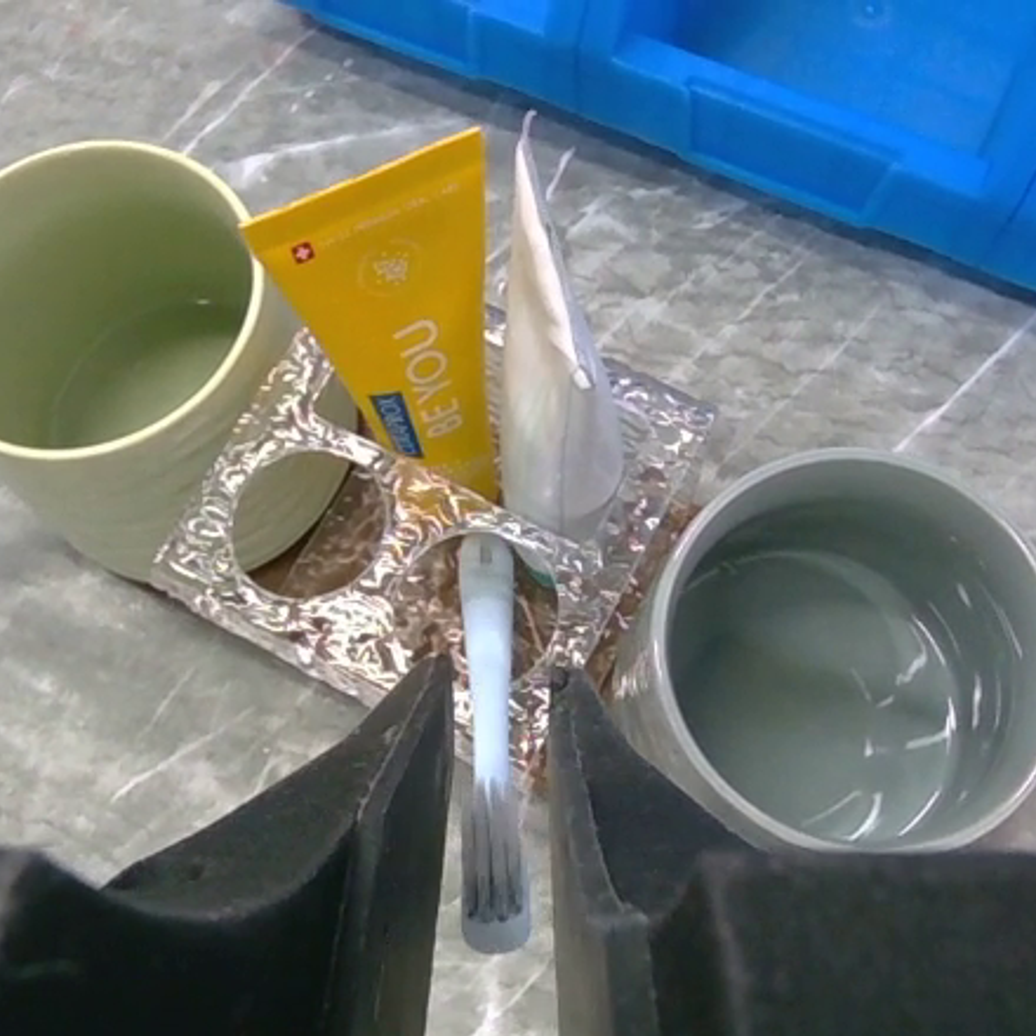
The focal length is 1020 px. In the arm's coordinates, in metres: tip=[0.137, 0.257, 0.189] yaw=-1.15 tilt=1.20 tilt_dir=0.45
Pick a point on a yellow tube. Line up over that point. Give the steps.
Yellow tube: pixel (368, 248)
Where the gripper would land: (568, 807)
Offset right in the image ~ -0.027 m
Offset up in the image ~ 0.087 m
Image right, in the arm's axes = (cos(yaw), sin(yaw)) = (cos(-1.15), sin(-1.15)) = (0.408, -0.913)
Image up, in the arm's axes = (-sin(yaw), cos(yaw)) = (0.913, 0.408)
Move = offset right * image right + offset up * image up = -0.027 * (0.408, -0.913) + 0.087 * (0.913, 0.408) = (0.068, 0.060) m
Target = tip + move = (0.137, 0.257) + (0.068, 0.060) = (0.205, 0.317) m
Length of the move = sqrt(0.068**2 + 0.060**2) = 0.091 m
Lined up before moving (within 0.02 m)? 0.091 >= 0.02, so no
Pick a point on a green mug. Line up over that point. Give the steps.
Green mug: pixel (83, 342)
Where the gripper would land: (568, 807)
Offset right in the image ~ -0.142 m
Offset up in the image ~ 0.133 m
Image right, in the arm's axes = (cos(yaw), sin(yaw)) = (cos(-1.15), sin(-1.15)) = (0.408, -0.913)
Image up, in the arm's axes = (-sin(yaw), cos(yaw)) = (0.913, 0.408)
Move = offset right * image right + offset up * image up = -0.142 * (0.408, -0.913) + 0.133 * (0.913, 0.408) = (0.063, 0.184) m
Target = tip + move = (0.137, 0.257) + (0.063, 0.184) = (0.200, 0.441) m
Length of the move = sqrt(0.063**2 + 0.184**2) = 0.194 m
Lined up before moving (within 0.02 m)? 0.194 >= 0.02, so no
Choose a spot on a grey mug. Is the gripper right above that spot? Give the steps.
Grey mug: pixel (846, 653)
Where the gripper would land: (568, 807)
Offset right in the image ~ 0.084 m
Offset up in the image ~ 0.040 m
Image right, in the arm's axes = (cos(yaw), sin(yaw)) = (cos(-1.15), sin(-1.15)) = (0.408, -0.913)
Image up, in the arm's axes = (-sin(yaw), cos(yaw)) = (0.913, 0.408)
Move = offset right * image right + offset up * image up = 0.084 * (0.408, -0.913) + 0.040 * (0.913, 0.408) = (0.071, -0.060) m
Target = tip + move = (0.137, 0.257) + (0.071, -0.060) = (0.208, 0.197) m
Length of the move = sqrt(0.071**2 + (-0.060)**2) = 0.093 m
Lined up (within 0.02 m)? 0.093 >= 0.02, so no
